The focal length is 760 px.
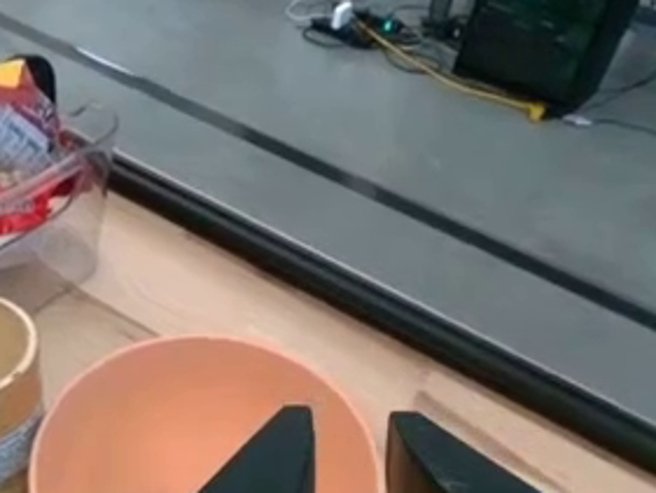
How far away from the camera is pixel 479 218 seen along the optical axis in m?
2.232

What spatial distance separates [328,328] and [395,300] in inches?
1.99

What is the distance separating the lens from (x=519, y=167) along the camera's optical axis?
8.239 feet

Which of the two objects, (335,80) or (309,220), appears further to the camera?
(335,80)

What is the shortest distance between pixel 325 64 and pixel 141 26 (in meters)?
0.690

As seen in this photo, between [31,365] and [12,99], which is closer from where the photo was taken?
[31,365]

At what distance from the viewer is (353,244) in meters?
2.019

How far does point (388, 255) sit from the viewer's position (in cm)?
201.0

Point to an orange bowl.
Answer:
[192, 463]

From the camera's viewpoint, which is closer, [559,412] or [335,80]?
[559,412]

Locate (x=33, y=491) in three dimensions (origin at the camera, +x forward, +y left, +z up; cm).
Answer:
(28.4, 11.5, -9.6)

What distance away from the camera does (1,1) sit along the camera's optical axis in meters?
2.793

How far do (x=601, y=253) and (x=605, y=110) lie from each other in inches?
37.38

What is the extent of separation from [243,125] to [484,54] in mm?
1032

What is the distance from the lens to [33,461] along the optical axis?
11.60 inches

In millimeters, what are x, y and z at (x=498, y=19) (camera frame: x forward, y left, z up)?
(2840, -607, 806)

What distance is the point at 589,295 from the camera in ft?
6.686

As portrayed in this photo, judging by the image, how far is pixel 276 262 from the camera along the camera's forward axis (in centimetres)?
52.8
